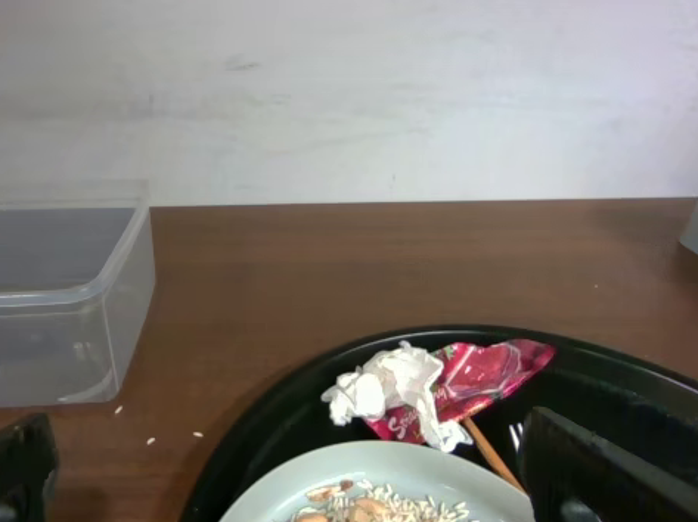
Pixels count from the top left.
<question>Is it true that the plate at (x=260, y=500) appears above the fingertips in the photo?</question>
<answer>no</answer>
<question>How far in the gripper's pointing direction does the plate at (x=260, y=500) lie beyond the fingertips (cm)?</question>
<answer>about 9.4cm</answer>
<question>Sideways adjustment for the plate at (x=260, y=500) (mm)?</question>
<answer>left 15mm</answer>
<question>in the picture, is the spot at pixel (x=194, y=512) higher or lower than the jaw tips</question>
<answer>lower</answer>
